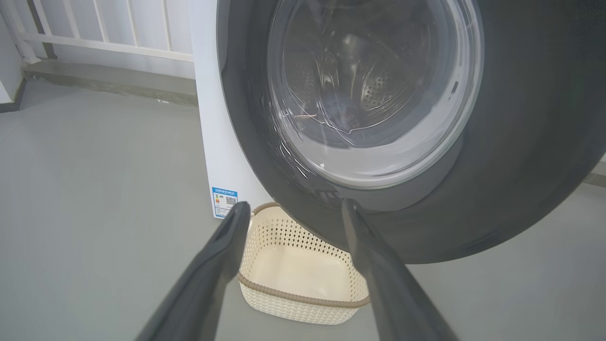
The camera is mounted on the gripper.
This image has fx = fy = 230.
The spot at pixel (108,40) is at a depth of 102.7cm.
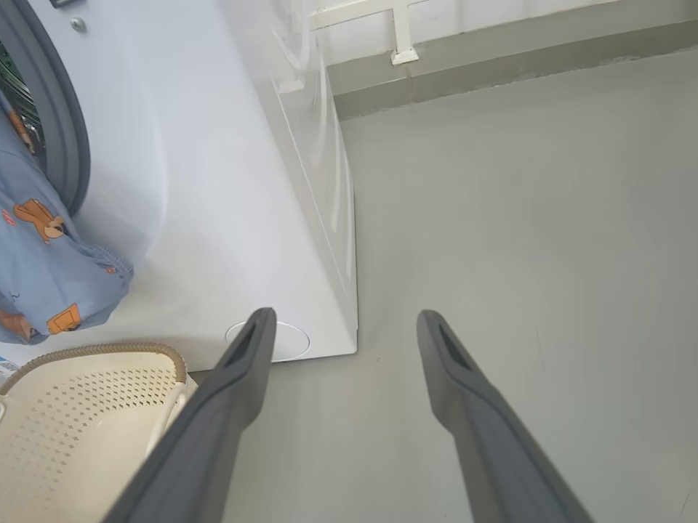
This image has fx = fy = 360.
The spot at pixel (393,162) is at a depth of 75.4cm.
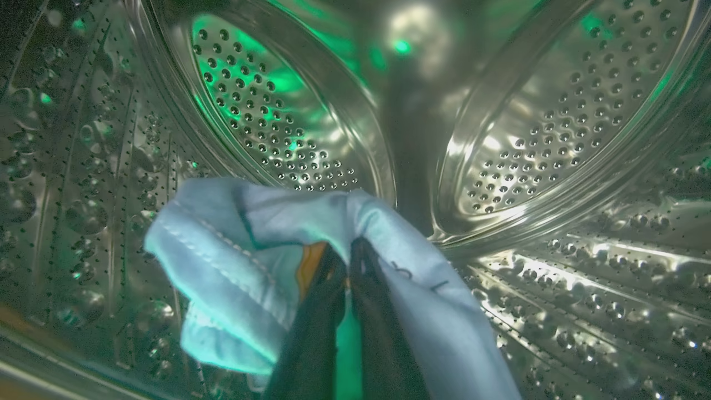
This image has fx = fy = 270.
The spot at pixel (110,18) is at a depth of 16.7cm.
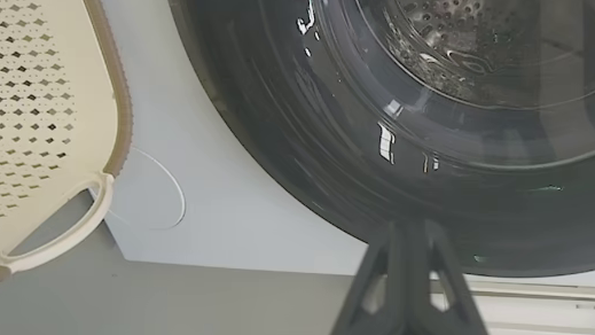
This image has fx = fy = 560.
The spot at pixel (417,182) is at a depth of 43.5cm.
